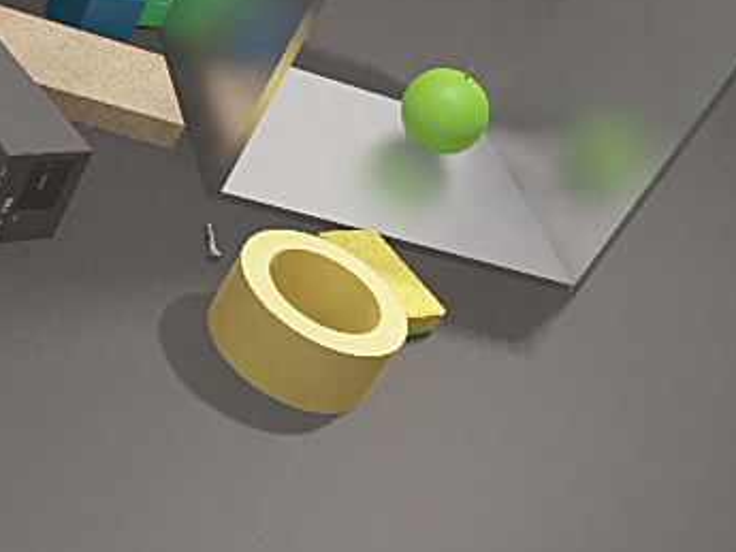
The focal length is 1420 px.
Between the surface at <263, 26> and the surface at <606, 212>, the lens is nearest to the surface at <263, 26>.
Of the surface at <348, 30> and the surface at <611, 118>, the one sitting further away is the surface at <348, 30>.
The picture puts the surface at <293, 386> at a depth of 816 mm.
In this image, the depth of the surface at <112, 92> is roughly 959 mm.
